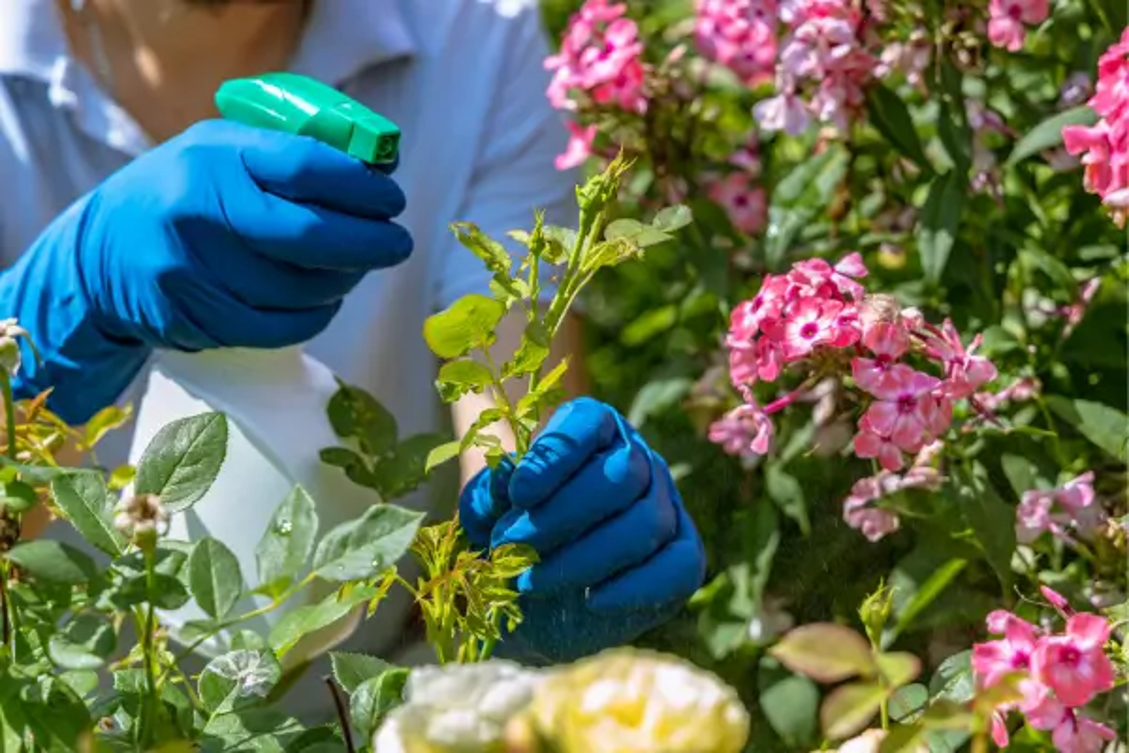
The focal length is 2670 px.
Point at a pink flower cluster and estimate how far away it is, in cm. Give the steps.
Location: (858, 347)
Endpoints: (736, 307), (971, 396)
Apparent size = √((971 − 736)² + (396 − 307)²) = 251 px
Real size ≈ 10.0 cm
Distance = focal length × real size / apparent size = 2670 × 10.0 / 251 = 106.4 cm
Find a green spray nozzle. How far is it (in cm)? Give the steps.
Location: (311, 113)
Endpoints: (221, 87), (397, 142)
Apparent size = √((397 − 221)² + (142 − 87)²) = 184 px
Real size ≈ 7.9 cm
Distance = focal length × real size / apparent size = 2670 × 7.9 / 184 = 114.6 cm
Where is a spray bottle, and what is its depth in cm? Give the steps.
Location: (266, 384)
Endpoints: (221, 650), (300, 80)
Apparent size = √((300 − 221)² + (650 − 80)²) = 575 px
Real size ≈ 24.9 cm
Distance = focal length × real size / apparent size = 2670 × 24.9 / 575 = 115.6 cm
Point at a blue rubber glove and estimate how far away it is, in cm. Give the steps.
Location: (588, 535)
Endpoints: (563, 405), (610, 646)
Apparent size = √((610 − 563)² + (646 − 405)²) = 246 px
Real size ≈ 10.2 cm
Distance = focal length × real size / apparent size = 2670 × 10.2 / 246 = 110.7 cm
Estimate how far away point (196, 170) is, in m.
1.177
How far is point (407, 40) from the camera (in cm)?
157.2
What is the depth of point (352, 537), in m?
0.809
